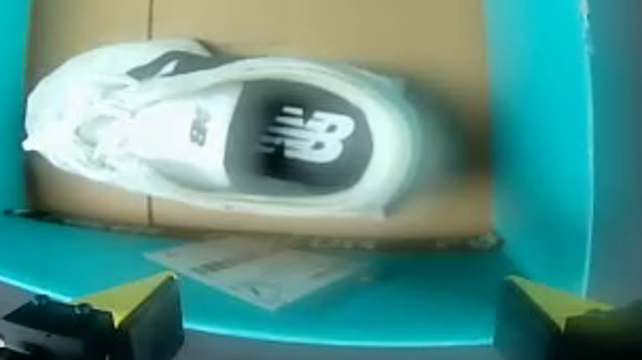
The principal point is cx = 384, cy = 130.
(1) Identify the shoe and give its position relative to the camera as x, y, z in mm, using the axes x right, y down, z forward.
Solution: (-45, 8, 254)
